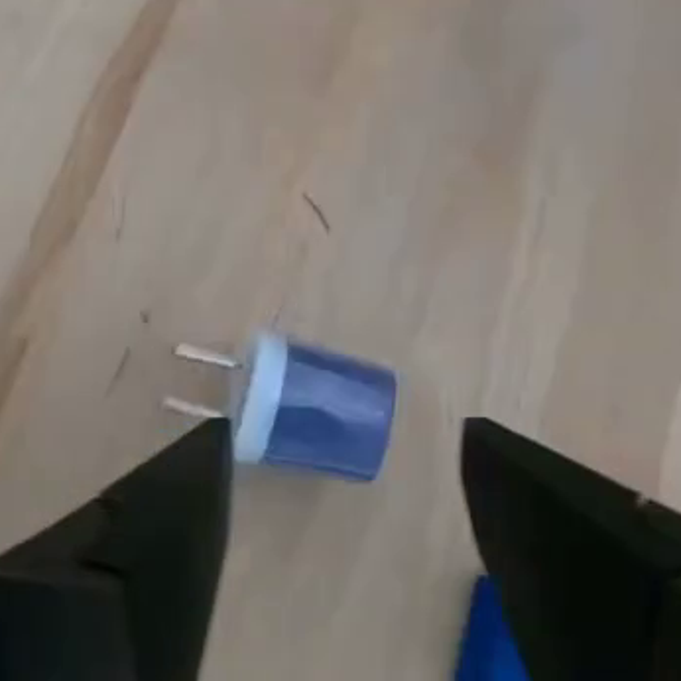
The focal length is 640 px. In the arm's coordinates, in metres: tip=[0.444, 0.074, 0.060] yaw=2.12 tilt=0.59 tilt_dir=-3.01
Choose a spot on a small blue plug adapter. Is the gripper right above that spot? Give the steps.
Small blue plug adapter: pixel (319, 410)
Where the gripper would land: (290, 443)
Gap right in the picture ≈ 0.006 m
Gap up in the picture ≈ 0.008 m
Picture right, in the arm's axes = (cos(yaw), sin(yaw)) = (cos(2.12), sin(2.12)) = (-0.522, 0.853)
Picture up, in the arm's axes = (-sin(yaw), cos(yaw)) = (-0.853, -0.522)
Move = gap right × picture right + gap up × picture up = 0.006 × (-0.522, 0.853) + 0.008 × (-0.853, -0.522) = (-0.010, 0.001) m
Goal = tip + move = (0.444, 0.074) + (-0.010, 0.001) = (0.434, 0.075) m
Length of the move = √((-0.010)² + 0.001²) = 0.010 m
Lined up (within 0.02 m)? 0.010 < 0.02, so yes
